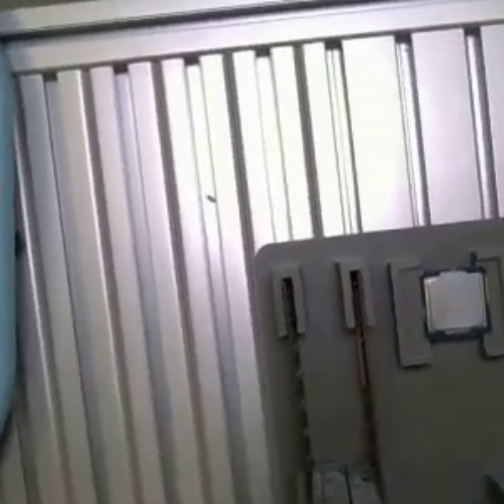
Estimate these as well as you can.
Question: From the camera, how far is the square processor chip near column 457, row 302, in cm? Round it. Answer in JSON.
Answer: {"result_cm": 36}

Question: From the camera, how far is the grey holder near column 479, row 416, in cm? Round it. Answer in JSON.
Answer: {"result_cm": 37}

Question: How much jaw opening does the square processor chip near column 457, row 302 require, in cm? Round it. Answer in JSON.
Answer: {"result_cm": 3}

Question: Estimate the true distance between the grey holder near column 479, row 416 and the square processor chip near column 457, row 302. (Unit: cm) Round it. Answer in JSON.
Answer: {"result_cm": 7}

